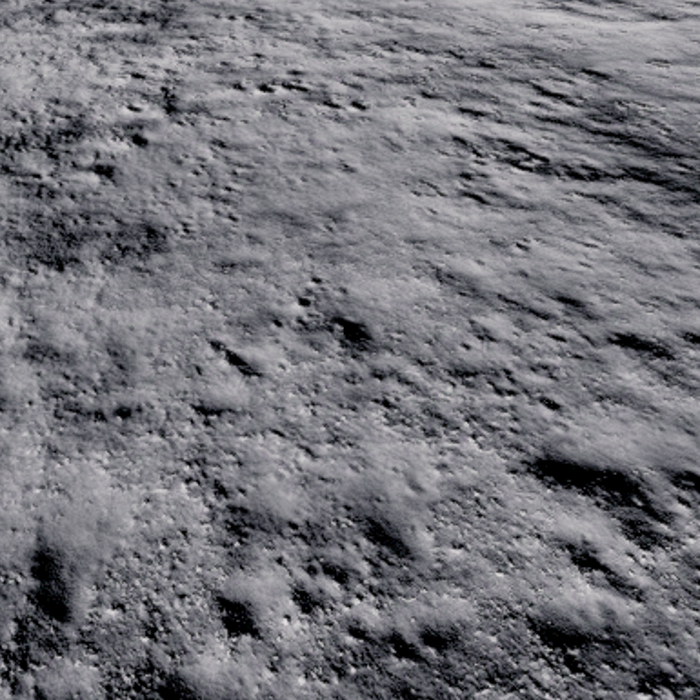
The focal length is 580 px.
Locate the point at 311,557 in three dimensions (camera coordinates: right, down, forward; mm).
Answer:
(-450, 2526, 7540)

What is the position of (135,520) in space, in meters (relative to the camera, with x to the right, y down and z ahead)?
(-2.82, 2.22, 8.17)

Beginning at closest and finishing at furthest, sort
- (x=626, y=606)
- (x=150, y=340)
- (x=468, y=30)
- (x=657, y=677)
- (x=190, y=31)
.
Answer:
(x=657, y=677), (x=626, y=606), (x=150, y=340), (x=468, y=30), (x=190, y=31)

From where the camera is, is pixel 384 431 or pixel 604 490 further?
pixel 384 431

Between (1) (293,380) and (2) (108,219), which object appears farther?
(2) (108,219)

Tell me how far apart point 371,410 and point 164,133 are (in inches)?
522

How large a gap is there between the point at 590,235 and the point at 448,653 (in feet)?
29.8

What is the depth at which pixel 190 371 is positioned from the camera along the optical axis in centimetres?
1020

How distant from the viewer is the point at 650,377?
30.0 feet

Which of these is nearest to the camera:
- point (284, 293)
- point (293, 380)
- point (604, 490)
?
point (604, 490)

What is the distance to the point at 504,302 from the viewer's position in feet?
35.5

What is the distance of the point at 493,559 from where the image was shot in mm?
7262

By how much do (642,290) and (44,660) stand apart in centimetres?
1071

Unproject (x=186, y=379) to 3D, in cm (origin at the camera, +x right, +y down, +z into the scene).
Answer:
(-273, 44, 1007)

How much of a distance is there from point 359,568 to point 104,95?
20.3 metres

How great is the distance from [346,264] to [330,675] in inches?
302

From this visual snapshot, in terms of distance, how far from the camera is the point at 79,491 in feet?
28.2

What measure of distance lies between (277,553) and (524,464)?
3506mm

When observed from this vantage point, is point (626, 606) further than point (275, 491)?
No

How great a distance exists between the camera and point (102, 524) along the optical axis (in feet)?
26.9

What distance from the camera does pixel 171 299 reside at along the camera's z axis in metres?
11.8

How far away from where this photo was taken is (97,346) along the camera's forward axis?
10.9 metres

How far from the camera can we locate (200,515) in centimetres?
813
